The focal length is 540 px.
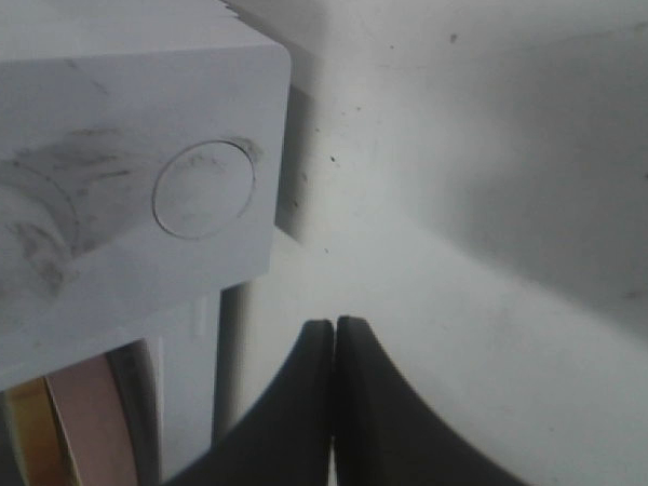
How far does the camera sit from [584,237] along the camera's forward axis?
126 mm

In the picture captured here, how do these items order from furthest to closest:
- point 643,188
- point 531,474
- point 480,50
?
point 531,474 → point 480,50 → point 643,188

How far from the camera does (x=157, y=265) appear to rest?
176mm

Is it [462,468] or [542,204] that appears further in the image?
[542,204]

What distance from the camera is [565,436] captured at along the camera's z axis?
145 mm

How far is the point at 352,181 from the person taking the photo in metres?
0.19

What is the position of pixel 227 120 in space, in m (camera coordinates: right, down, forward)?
(-0.029, -0.037, 0.163)

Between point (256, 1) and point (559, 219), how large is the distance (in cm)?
14.1

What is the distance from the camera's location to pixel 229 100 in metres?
0.16

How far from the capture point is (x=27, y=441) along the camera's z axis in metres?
0.34

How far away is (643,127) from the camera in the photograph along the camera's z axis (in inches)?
4.33

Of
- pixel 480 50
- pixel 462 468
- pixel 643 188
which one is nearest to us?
pixel 462 468

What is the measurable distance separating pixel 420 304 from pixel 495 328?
28mm

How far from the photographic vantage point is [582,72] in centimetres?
11.6

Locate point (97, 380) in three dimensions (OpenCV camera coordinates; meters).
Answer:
(-0.113, 0.068, 0.276)

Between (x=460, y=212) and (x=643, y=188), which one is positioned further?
(x=460, y=212)

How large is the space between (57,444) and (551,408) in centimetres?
30.8

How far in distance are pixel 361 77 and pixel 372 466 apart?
130 mm

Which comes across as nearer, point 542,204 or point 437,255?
point 542,204

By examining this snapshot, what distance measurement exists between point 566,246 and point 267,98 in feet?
0.32

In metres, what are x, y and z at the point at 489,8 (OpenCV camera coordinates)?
(0.040, -0.057, 0.130)

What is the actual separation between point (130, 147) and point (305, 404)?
0.314 ft

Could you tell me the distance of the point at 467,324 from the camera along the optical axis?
0.16 meters
